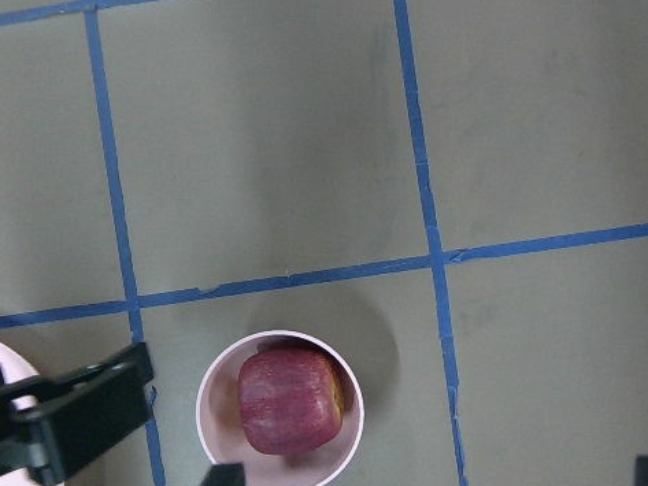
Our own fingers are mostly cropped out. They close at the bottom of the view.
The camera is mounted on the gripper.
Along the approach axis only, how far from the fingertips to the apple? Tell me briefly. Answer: Around 10.6 inches to go.
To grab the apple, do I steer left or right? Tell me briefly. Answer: Left, I think.
